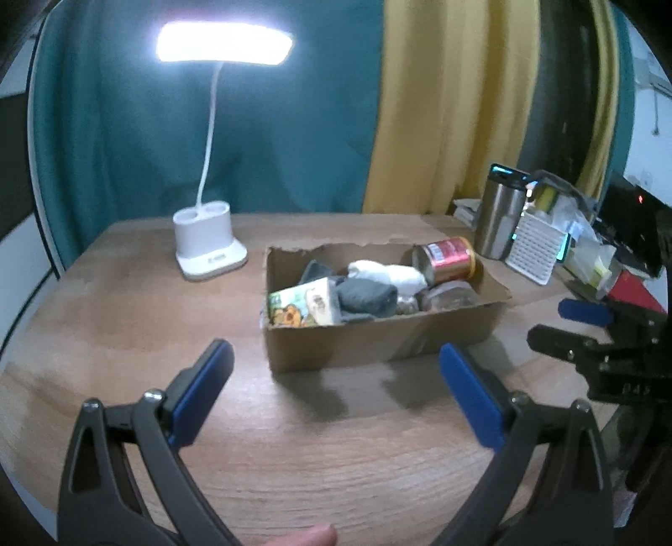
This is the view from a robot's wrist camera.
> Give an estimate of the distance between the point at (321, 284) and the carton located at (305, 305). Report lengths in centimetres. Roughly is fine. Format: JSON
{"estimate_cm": 2}
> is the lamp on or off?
The lamp is on, its head is glowing bright white.
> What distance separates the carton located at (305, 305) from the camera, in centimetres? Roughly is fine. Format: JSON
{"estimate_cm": 21}
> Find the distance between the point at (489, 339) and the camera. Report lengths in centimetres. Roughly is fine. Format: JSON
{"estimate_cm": 27}
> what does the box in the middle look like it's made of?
It looks like brown cardboard.
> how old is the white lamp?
Can't tell the lamp's age from a photo.
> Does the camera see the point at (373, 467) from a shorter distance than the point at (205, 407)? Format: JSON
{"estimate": false}
